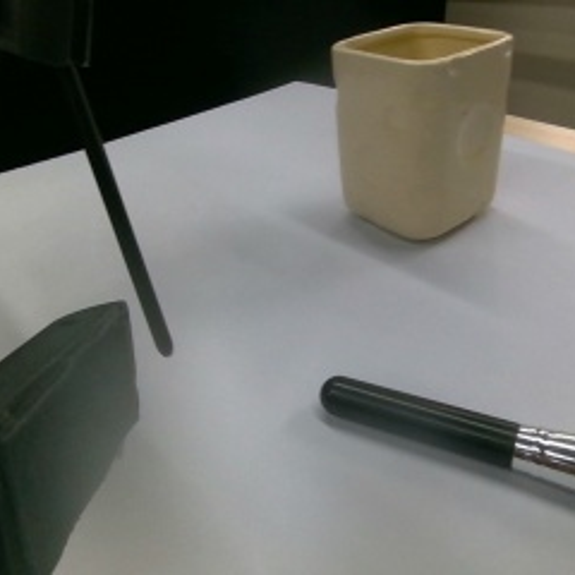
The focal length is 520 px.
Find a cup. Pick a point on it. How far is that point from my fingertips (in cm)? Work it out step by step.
Where the fingertips would meet: at (370, 317), depth ≈ 11.2 cm
Cup: at (420, 73), depth ≈ 25.6 cm
Ahead = object depth - fingertip depth = 25.6 - 11.2 = 14.4 cm
Right of the fingertips ≈ 3.6 cm
Down from the fingertips ≈ -11.2 cm
Total distance = sqrt(ahead^2 + right^2 + down^2) = sqrt(14.4^2 + 3.6^2 + (-11.2)^2) = 18.6 cm
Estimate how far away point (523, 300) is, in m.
0.271
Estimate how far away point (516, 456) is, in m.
0.184
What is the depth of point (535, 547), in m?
0.169
